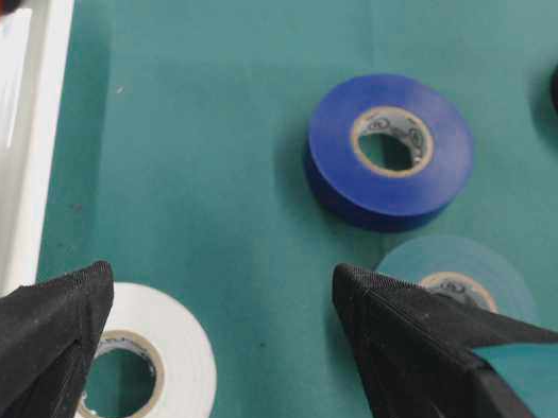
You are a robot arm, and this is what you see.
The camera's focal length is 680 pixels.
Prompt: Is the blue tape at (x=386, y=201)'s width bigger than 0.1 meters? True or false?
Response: false

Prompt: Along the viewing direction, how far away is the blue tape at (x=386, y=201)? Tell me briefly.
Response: From the lens, the blue tape at (x=386, y=201) is about 0.291 meters away.

